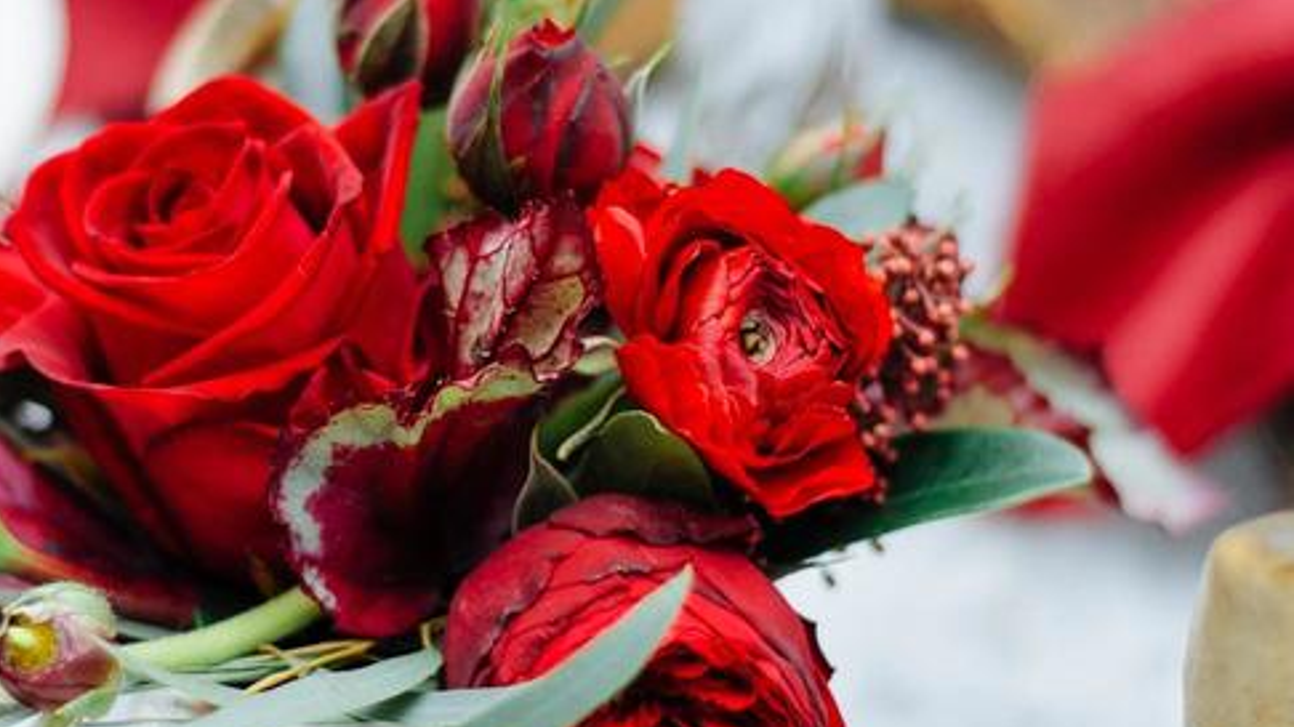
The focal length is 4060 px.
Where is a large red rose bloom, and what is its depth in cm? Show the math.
Location: (206, 296)
Endpoints: (89, 451), (398, 89)
Apparent size = √((398 − 89)² + (451 − 89)²) = 476 px
Real size ≈ 6.2 cm
Depth = focal length × real size / apparent size = 4060 × 6.2 / 476 = 52.9 cm
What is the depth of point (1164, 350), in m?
0.69
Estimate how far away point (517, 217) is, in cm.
53.3
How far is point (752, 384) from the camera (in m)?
0.51
